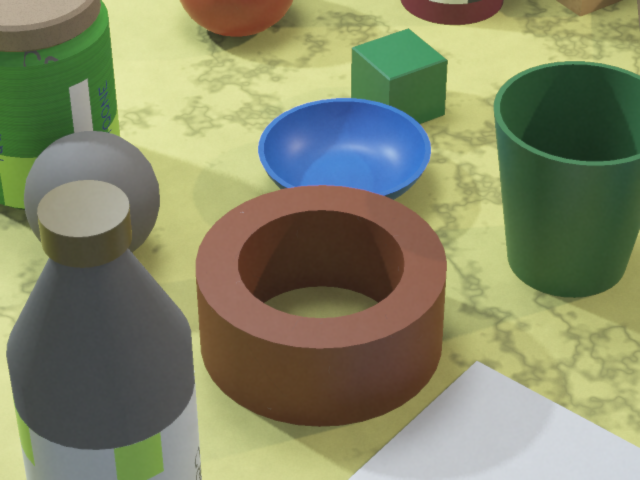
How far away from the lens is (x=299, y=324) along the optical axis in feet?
2.366

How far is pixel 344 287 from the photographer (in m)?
0.811

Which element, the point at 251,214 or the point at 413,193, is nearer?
the point at 251,214

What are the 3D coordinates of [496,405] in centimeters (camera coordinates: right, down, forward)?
(7.9, 7.4, 74.3)

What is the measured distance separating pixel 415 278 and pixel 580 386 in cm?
9.3

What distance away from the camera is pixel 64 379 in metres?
0.554

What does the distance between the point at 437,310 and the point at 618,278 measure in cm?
11.8

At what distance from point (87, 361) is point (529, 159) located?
27.6 cm

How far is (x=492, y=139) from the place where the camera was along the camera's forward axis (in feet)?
2.978

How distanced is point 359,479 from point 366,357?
2.07 inches

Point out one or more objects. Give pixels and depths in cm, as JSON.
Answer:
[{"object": "bowl", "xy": [345, 147], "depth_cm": 89.4}, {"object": "bottle", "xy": [101, 353], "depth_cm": 55.1}]

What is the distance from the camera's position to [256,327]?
72.0 cm

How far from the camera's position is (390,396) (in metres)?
0.741

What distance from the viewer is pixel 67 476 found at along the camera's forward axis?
0.579 m

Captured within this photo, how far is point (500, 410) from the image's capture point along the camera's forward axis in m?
0.741

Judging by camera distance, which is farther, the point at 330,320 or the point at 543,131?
the point at 543,131

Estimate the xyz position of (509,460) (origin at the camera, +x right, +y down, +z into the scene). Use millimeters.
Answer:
(82, 96, 718)

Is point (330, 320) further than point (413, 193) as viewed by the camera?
No
